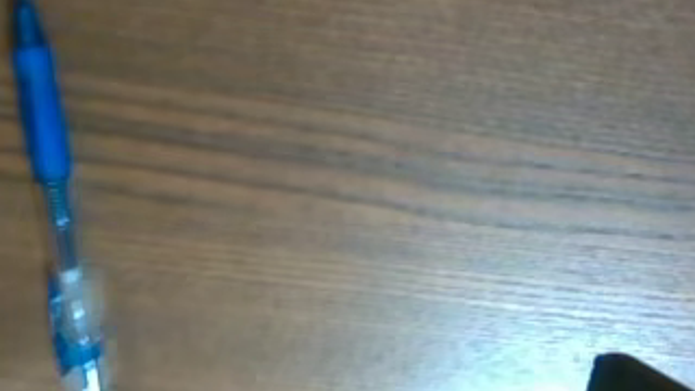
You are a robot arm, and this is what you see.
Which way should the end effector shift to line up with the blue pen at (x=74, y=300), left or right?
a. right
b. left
b
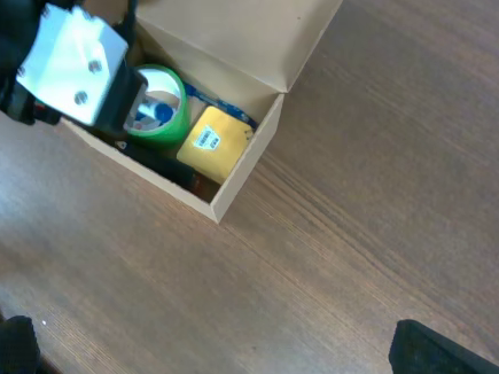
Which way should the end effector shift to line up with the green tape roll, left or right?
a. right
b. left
b
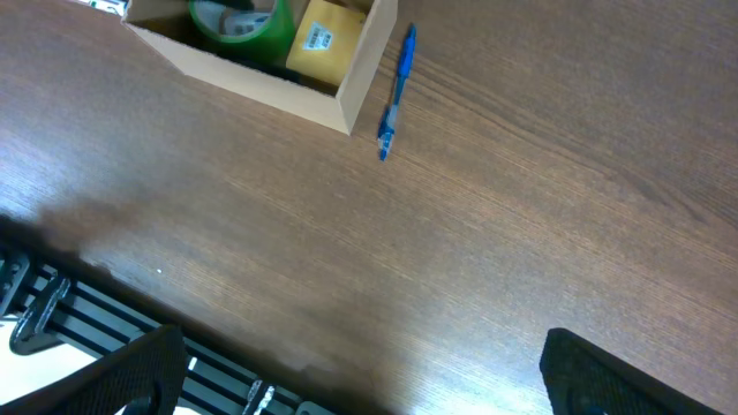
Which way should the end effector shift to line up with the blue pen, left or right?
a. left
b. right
b
